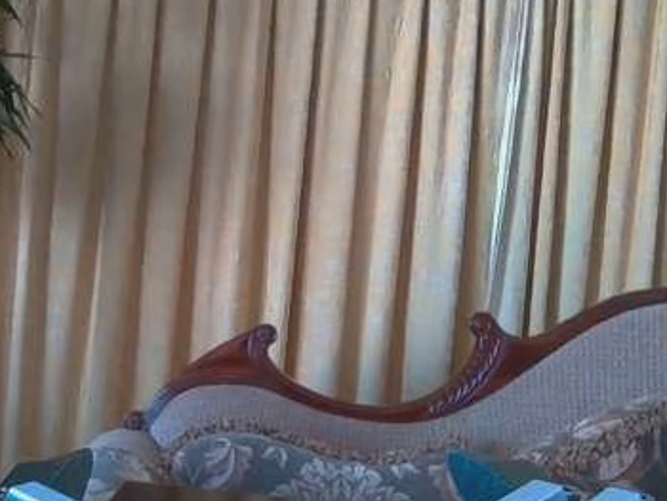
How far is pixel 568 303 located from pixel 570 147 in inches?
20.12

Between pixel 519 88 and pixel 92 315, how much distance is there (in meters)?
1.59

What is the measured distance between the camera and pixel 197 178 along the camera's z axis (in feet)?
8.19

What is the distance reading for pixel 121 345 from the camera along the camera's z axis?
2477 millimetres

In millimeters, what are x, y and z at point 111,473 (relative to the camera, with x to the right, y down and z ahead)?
(-456, 460, 1481)

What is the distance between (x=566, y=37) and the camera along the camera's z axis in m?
2.59

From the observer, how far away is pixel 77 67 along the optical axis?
246.6 centimetres

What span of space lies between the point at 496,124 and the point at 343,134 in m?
0.49

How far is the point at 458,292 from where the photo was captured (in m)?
2.50

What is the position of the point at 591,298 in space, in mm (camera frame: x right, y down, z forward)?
(843, 161, 2600)

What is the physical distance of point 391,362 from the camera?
2516 mm

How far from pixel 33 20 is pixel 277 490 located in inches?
70.35

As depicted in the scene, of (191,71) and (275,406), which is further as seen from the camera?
(191,71)

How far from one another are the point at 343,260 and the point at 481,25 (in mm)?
878

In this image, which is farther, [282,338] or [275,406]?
[282,338]

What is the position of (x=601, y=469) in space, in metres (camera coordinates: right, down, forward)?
(0.580, 0.481, 1.700)

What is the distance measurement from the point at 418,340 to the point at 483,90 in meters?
0.84

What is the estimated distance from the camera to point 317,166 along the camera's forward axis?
2.51m

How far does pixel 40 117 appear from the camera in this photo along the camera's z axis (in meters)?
2.45

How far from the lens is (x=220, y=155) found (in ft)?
8.20

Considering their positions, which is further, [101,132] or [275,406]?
[101,132]
